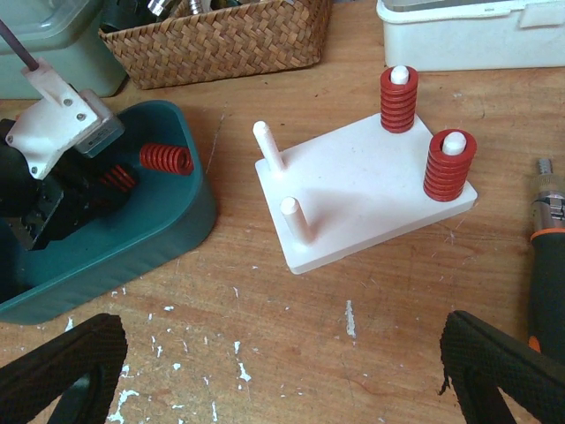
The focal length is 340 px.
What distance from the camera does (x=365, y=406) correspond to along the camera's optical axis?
0.227 metres

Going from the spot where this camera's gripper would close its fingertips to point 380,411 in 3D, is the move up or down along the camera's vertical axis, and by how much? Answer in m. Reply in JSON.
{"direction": "down", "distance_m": 0.099}

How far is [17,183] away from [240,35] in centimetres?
25.8

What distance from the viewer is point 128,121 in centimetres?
35.4

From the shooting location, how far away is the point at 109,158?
376 millimetres

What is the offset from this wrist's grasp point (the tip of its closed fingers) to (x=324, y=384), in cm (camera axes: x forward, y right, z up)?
(14.4, 3.1, -9.0)

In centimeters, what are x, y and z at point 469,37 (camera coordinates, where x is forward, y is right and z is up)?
(31.3, 17.5, 15.9)

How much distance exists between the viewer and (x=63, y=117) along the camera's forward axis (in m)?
0.257

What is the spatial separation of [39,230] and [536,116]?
0.438 m

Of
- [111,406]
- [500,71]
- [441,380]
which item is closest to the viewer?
[441,380]

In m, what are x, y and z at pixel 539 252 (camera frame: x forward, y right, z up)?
(0.232, 0.178, -0.029)

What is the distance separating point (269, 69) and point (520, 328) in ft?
1.136

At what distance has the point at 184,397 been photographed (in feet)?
0.846

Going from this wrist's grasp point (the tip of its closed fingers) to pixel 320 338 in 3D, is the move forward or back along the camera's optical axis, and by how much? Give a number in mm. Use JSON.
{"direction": "forward", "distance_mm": 160}

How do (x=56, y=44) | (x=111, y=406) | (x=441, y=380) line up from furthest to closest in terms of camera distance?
(x=56, y=44) > (x=111, y=406) > (x=441, y=380)

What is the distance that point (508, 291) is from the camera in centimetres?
24.0

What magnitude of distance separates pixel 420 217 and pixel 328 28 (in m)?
0.300

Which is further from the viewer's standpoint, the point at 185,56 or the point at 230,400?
the point at 185,56

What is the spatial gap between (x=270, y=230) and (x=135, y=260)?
0.117 metres

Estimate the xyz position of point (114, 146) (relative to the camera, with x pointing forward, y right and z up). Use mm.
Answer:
(370, -179, 69)

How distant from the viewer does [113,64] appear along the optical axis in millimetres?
464

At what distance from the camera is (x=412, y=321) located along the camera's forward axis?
246mm

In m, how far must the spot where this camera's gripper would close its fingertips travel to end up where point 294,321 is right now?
0.180

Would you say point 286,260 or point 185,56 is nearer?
point 286,260

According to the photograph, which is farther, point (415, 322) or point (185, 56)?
point (185, 56)

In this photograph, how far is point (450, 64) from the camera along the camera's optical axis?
34.3cm

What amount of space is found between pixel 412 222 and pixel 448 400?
0.407 ft
